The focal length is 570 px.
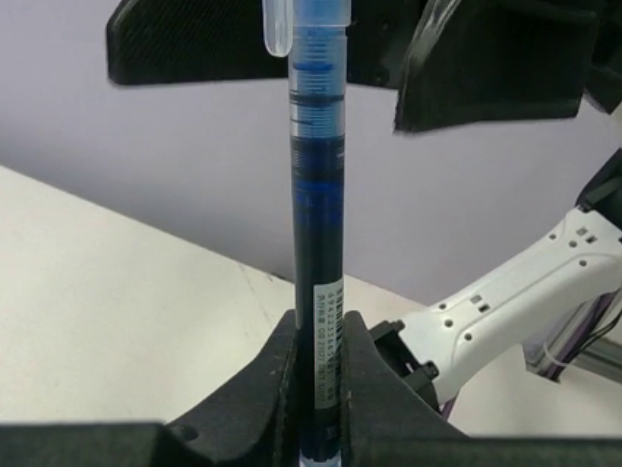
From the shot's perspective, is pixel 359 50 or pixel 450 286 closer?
pixel 359 50

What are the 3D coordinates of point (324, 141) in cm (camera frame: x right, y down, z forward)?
(0.2, -1.6, 10.0)

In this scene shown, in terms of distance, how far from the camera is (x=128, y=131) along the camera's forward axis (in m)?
0.722

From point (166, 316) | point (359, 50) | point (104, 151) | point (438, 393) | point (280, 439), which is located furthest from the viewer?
point (104, 151)

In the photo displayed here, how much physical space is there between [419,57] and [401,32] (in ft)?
0.259

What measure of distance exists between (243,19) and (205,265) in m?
0.559

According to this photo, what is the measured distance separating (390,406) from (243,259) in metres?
0.693

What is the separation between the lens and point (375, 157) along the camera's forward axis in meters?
0.685

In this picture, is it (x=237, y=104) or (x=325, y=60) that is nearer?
(x=325, y=60)

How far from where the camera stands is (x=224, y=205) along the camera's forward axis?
2.444 feet

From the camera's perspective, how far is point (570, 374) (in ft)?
2.474

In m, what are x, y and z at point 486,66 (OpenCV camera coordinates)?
(0.039, -0.037, 0.125)

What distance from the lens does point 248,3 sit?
0.498 feet

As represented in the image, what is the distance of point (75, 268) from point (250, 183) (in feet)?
0.750

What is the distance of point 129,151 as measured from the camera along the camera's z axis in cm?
73.4

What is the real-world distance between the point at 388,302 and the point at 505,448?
0.719 metres

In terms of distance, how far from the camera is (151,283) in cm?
63.4

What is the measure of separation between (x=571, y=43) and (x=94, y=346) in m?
0.500

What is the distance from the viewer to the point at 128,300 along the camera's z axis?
1.964ft

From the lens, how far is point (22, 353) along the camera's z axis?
502 millimetres

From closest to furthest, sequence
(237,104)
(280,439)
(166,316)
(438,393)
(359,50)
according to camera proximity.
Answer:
1. (280,439)
2. (359,50)
3. (438,393)
4. (166,316)
5. (237,104)

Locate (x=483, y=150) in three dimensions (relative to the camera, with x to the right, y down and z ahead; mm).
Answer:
(202, -97, 657)

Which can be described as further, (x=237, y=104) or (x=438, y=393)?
(x=237, y=104)
